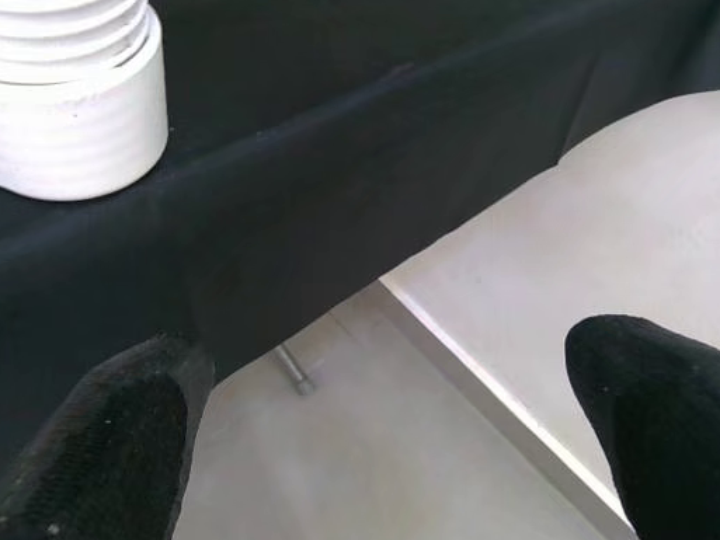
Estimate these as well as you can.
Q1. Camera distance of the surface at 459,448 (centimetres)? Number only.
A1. 86.4

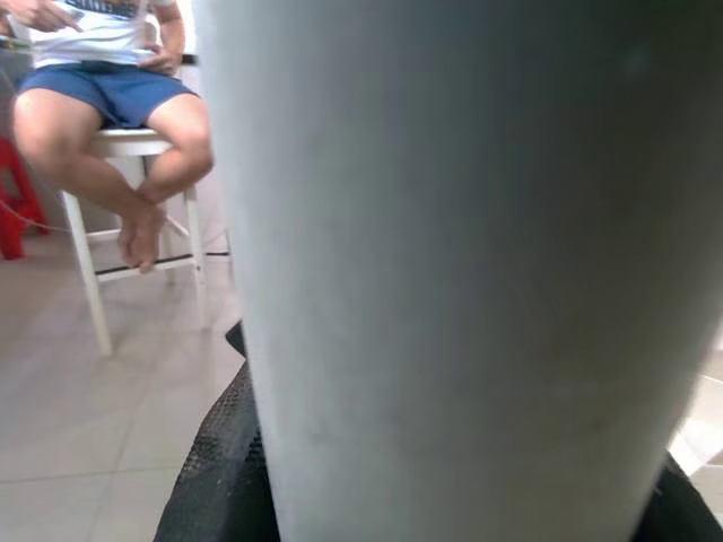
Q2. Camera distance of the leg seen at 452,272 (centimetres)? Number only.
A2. 4.8

